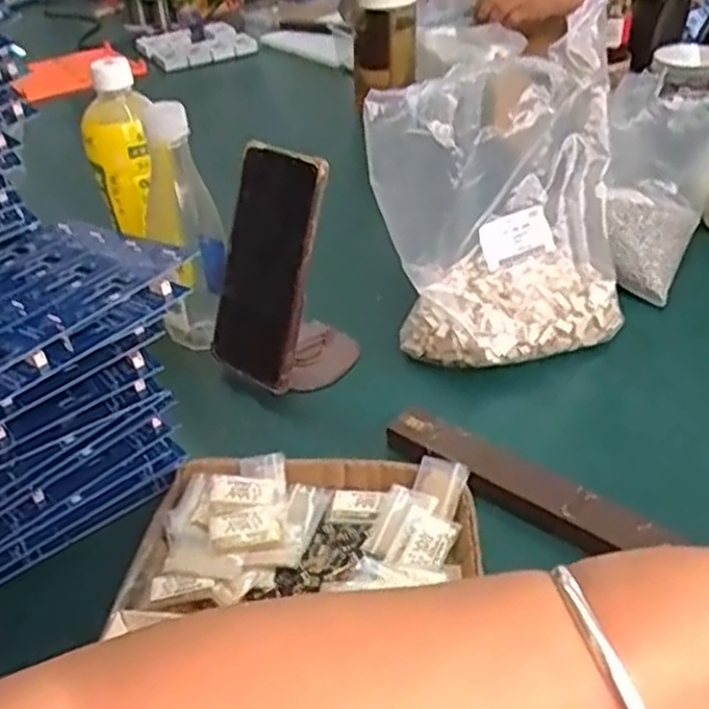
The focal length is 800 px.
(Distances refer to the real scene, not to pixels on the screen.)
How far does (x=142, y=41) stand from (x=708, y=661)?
1423 millimetres

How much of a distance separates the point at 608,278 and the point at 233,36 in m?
0.940

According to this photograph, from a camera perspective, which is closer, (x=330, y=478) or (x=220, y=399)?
(x=330, y=478)

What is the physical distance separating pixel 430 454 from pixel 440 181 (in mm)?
190

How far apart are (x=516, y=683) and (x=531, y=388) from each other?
0.417 m

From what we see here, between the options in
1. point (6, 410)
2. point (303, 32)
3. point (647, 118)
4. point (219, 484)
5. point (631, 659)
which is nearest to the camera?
point (631, 659)

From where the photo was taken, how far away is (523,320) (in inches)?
23.72

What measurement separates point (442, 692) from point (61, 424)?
332 mm

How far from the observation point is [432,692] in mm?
215

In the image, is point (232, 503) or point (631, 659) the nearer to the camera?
point (631, 659)

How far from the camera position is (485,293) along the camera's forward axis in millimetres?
623

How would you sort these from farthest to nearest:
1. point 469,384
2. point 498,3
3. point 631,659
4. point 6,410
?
point 498,3, point 469,384, point 6,410, point 631,659

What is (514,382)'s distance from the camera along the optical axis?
62.2 cm

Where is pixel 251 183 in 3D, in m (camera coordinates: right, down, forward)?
(-0.074, -0.122, 0.577)

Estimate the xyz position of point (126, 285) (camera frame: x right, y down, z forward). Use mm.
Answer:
(-144, -43, 505)

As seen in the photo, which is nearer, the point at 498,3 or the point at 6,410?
the point at 6,410

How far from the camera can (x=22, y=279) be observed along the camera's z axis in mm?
531

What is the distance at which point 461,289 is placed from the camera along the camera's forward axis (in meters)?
0.612

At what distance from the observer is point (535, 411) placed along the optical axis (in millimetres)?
606

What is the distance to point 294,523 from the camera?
47.5cm

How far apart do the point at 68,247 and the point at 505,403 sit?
34.0 centimetres

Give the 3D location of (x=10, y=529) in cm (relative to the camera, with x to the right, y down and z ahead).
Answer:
(-20.5, 10.4, 47.1)

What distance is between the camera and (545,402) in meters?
0.609
